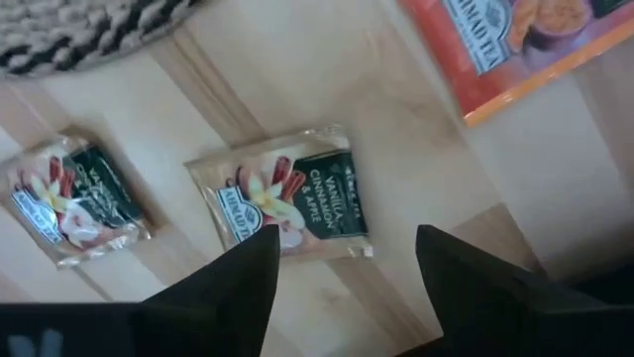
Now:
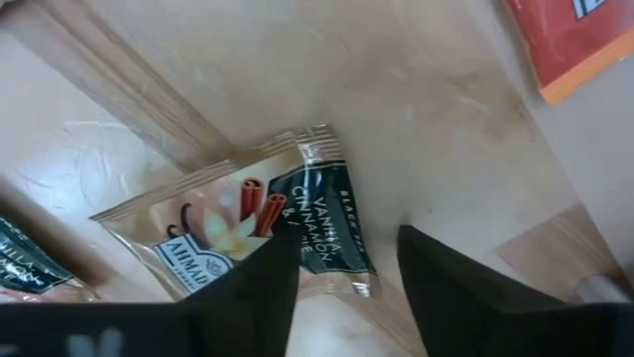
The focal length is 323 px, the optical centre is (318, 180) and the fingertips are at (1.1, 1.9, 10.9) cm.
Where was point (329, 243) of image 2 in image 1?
[334, 212]
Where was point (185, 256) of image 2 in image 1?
[233, 202]
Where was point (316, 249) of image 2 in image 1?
[324, 218]
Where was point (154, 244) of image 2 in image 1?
[216, 189]
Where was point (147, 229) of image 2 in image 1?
[213, 178]
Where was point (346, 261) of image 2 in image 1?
[346, 228]
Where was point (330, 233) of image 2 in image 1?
[336, 204]
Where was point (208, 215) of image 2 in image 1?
[252, 176]
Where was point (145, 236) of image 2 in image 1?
[211, 182]
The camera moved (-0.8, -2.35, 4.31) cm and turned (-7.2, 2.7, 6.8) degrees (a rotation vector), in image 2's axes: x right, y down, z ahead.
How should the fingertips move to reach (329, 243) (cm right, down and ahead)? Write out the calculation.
In image 1: (334, 212)
Lens distortion: small
With the camera's turn undone = (334, 212) rotated by (7.2, -2.7, -6.8) degrees = (320, 170)
Shift in y = 170 - 243 = -73 px
Pixels from centre = 170 - 180 = -10 px
Depth = (focal length · move down - pixels from centre · move ahead) / shift = (323 · (-2.35) - (-10) · 4.31) / (-73) = (-759.05 - (-43.1)) / (-73) = -715.95 / (-73) = 9.8 cm
Right of the camera = (x - centre x) · depth / focal length = (329 - 318) · 9.8 / 323 = 0.3 cm
Down from the camera = (y - centre y) · depth / focal length = (243 - 180) · 9.8 / 323 = 1.9 cm
Offset = (right, down, depth) - fingertips = (0.3, 1.9, 9.8) - (1.1, 1.9, 10.9) = (-0.8, 0.0, -1.1) cm
Would the fingertips close on that exact spot? yes
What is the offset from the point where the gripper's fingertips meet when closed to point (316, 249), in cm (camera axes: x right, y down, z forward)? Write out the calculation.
In image 1: (324, 218)
Lens distortion: small
With the camera's turn undone = (324, 218) rotated by (7.2, -2.7, -6.8) degrees = (311, 177)
Shift in y = 177 - 249 = -72 px
Pixels from centre = 177 - 180 = -3 px
Depth = (focal length · move down - pixels from centre · move ahead) / shift = (323 · (-2.35) - (-3) · 4.31) / (-72) = (-759.05 - (-12.93)) / (-72) = -746.12 / (-72) = 10.4 cm
Right of the camera = (x - centre x) · depth / focal length = (316 - 318) · 10.4 / 323 = -0.1 cm
Down from the camera = (y - centre y) · depth / focal length = (249 - 180) · 10.4 / 323 = 2.2 cm
Offset = (right, down, depth) - fingertips = (-0.1, 2.2, 10.4) - (1.1, 1.9, 10.9) = (-1.2, 0.3, -0.5) cm
Would the fingertips close on that exact spot? yes
